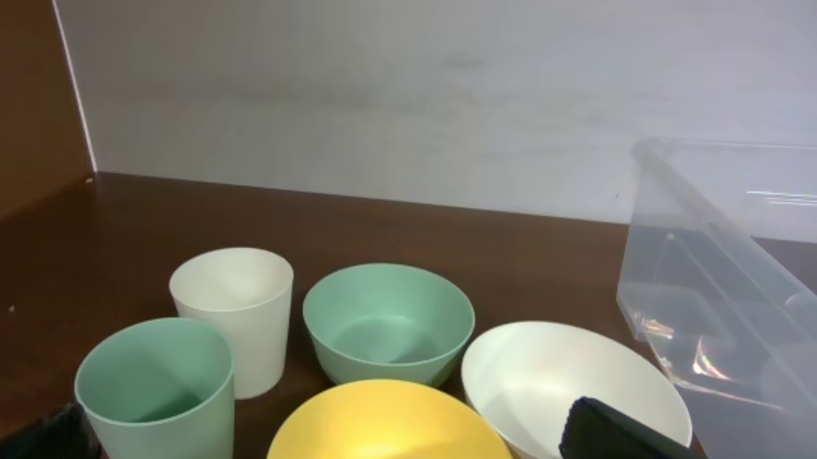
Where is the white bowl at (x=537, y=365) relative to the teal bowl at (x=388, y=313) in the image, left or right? right
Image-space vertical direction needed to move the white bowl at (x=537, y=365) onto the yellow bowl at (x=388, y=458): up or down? down
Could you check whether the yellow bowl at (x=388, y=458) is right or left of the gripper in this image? right
